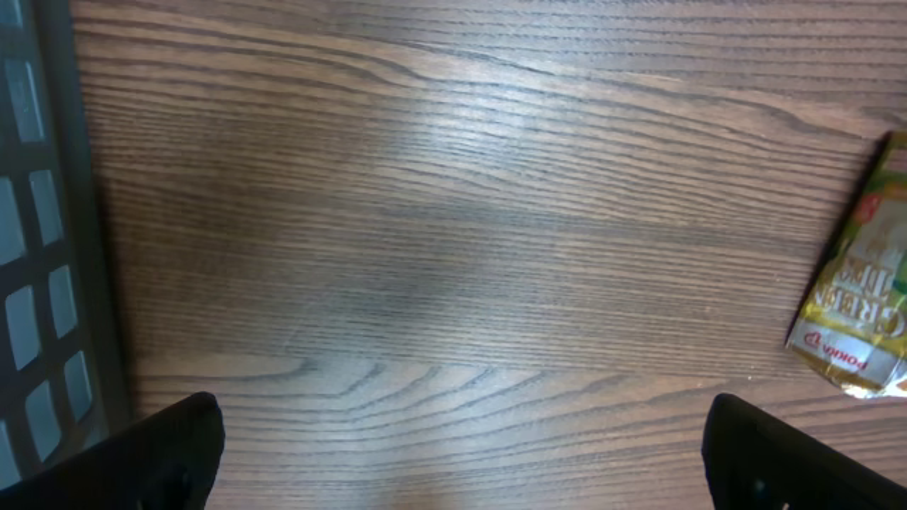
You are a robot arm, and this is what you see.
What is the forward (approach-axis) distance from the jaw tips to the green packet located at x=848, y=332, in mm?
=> 137 millimeters
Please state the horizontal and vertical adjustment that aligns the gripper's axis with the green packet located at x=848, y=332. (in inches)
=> Right by 8.5 inches, down by 3.0 inches
